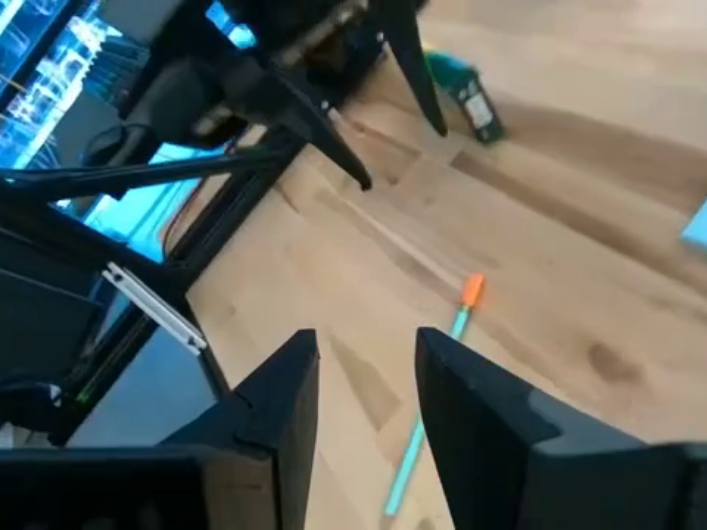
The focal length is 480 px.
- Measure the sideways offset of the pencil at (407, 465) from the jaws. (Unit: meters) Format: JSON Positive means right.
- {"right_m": 0.047}
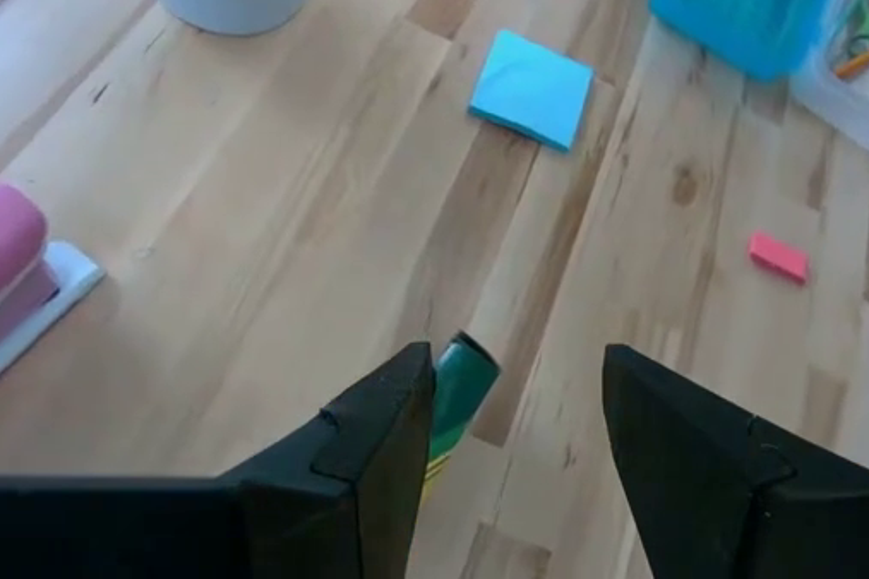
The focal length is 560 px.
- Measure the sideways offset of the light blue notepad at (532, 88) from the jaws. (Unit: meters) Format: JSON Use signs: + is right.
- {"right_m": 0.028}
